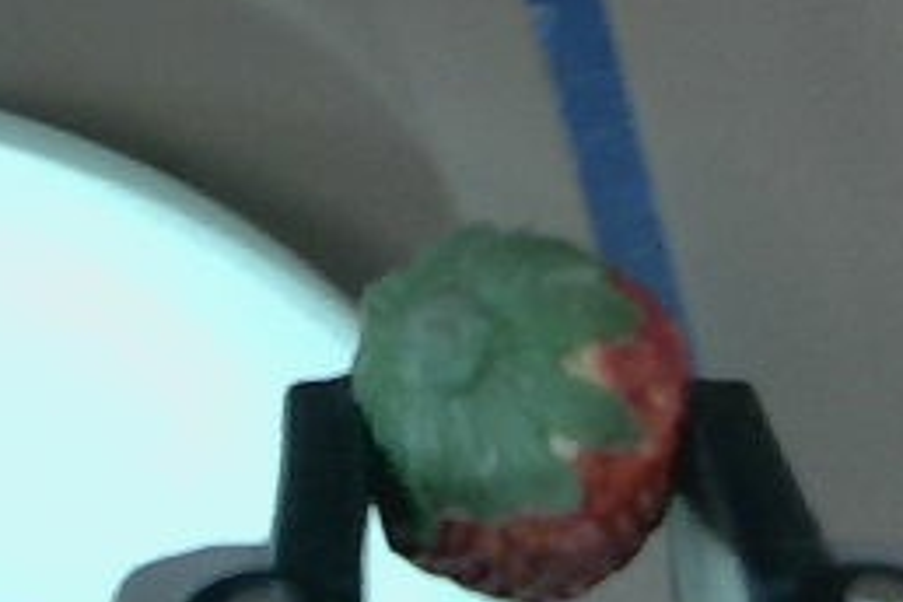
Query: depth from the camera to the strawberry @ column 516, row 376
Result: 5.3 inches
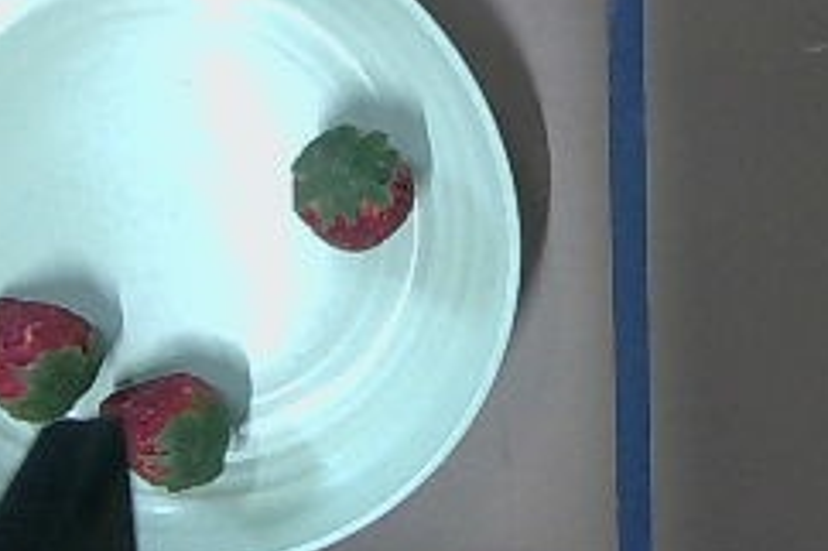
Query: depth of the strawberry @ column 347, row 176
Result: 16.0 inches
